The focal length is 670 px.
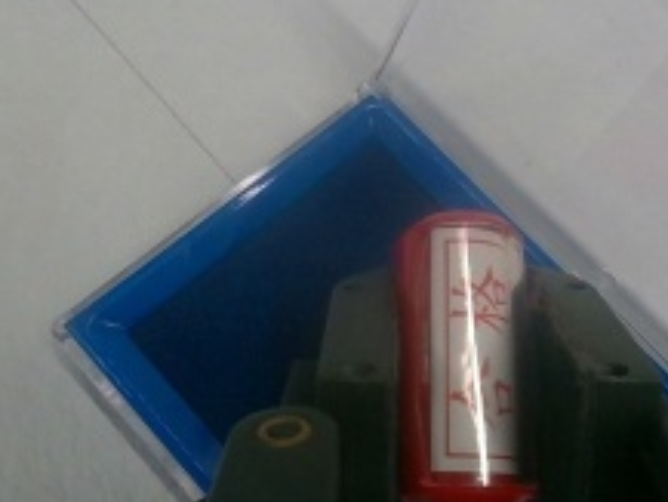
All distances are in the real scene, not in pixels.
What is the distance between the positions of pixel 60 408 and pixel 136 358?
25 millimetres

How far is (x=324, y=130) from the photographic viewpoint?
5.82 inches

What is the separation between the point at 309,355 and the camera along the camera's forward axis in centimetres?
13.1

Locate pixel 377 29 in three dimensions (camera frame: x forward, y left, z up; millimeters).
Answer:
(179, -12, 58)

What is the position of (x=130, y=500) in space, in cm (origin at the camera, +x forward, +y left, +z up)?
(13.4, 4.0, -5.0)

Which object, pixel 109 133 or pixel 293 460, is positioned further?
pixel 109 133

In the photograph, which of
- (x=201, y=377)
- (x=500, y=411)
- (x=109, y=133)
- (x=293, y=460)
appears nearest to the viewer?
(x=293, y=460)

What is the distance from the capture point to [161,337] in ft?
0.429

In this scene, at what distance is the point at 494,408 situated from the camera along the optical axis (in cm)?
8.9

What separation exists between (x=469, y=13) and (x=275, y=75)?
0.184 ft

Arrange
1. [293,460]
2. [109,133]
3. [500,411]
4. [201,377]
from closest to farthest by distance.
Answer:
[293,460]
[500,411]
[201,377]
[109,133]

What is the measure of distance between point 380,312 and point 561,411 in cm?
2.8

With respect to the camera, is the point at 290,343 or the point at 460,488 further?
the point at 290,343

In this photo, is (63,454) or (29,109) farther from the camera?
(29,109)

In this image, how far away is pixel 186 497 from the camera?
132 millimetres

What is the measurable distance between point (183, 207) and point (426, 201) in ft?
0.183

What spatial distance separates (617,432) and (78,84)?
0.482ft

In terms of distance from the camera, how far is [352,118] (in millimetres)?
149

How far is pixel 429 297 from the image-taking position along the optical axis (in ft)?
0.319

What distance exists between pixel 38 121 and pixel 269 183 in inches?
2.43

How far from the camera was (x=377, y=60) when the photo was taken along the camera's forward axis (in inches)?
6.89

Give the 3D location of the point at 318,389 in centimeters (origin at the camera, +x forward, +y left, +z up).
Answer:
(7.7, 0.2, -1.6)

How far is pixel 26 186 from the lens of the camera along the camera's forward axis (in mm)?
158
